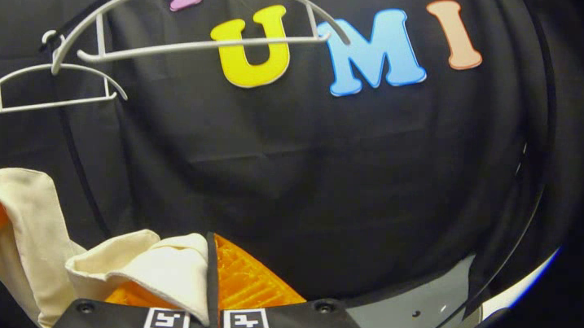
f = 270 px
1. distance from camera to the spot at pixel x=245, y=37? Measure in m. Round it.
0.83
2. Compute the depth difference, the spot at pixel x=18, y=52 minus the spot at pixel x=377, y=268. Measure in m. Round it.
-0.49
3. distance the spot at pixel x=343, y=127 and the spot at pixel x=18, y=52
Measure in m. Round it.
1.17
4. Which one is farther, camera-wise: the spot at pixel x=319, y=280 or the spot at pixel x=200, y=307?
spot at pixel x=319, y=280
